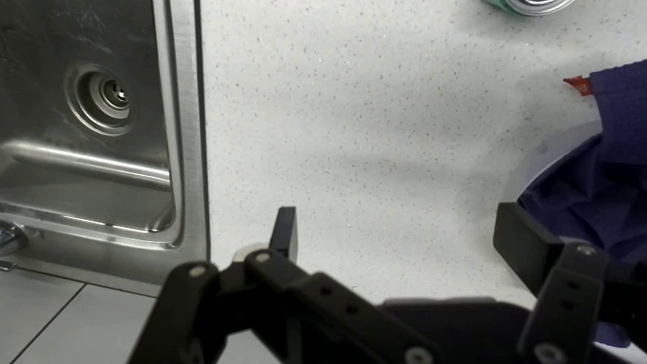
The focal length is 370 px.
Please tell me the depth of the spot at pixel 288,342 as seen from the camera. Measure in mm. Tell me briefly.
About 101 millimetres.
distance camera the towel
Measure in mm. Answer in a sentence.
It's roughly 357 millimetres from the lens.
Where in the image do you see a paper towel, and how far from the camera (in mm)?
I don't see a paper towel.
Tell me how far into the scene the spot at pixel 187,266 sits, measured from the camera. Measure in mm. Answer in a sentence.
Its depth is about 108 millimetres.
